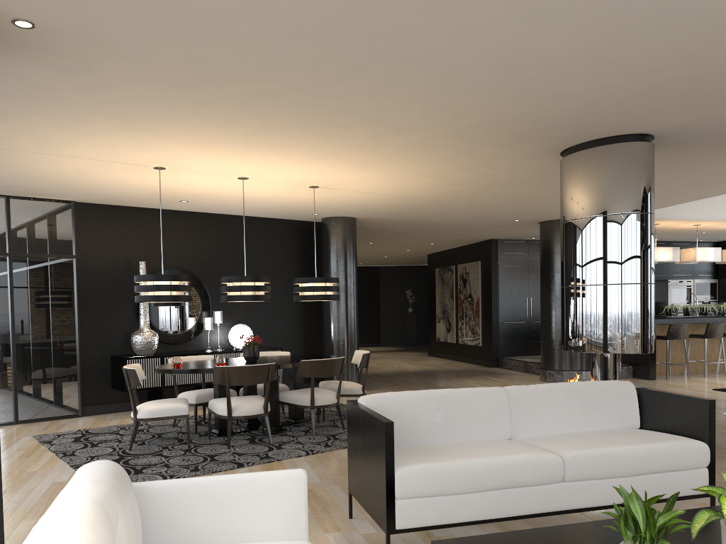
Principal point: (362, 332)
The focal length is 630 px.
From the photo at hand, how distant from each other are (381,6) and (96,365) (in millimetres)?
6562

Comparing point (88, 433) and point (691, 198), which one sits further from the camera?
point (691, 198)

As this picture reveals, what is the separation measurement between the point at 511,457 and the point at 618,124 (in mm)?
3070

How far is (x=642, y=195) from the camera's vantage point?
5239 millimetres

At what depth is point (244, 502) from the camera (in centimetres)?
218

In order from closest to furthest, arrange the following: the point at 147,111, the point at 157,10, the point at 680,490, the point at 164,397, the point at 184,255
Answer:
the point at 157,10 < the point at 680,490 < the point at 147,111 < the point at 164,397 < the point at 184,255

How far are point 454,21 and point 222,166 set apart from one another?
355cm

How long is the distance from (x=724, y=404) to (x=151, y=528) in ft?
26.3

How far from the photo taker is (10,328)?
24.6 ft

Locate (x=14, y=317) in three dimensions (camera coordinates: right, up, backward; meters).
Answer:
(-4.16, 0.17, -7.47)

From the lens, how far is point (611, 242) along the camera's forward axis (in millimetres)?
5323

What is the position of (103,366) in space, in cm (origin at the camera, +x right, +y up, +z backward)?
(-338, -45, -816)

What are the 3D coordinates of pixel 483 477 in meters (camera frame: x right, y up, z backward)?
(0.63, -0.76, -3.26)

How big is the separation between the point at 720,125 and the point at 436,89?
257 cm

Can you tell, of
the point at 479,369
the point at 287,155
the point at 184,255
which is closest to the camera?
the point at 287,155

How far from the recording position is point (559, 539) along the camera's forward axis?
2.59 m

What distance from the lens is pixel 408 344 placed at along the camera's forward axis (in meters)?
20.9

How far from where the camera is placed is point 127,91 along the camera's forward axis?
401cm

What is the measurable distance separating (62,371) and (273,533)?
6.62 metres

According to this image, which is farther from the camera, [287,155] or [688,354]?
[688,354]

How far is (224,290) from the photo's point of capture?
6.54 m

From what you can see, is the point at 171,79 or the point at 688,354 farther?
the point at 688,354

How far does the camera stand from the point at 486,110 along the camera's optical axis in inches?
179
